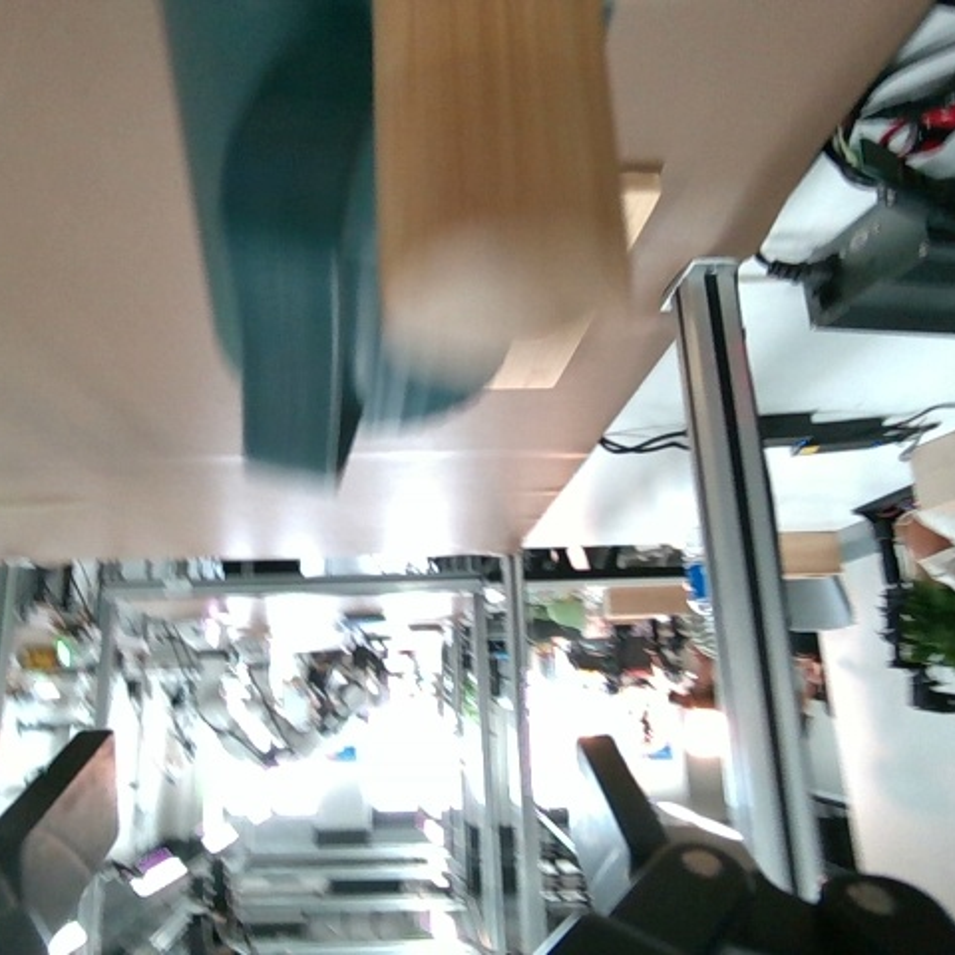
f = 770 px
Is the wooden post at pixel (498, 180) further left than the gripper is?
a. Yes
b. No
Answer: b
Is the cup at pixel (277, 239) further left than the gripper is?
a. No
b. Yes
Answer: b
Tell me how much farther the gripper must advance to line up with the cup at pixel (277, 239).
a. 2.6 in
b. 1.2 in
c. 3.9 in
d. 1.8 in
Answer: d
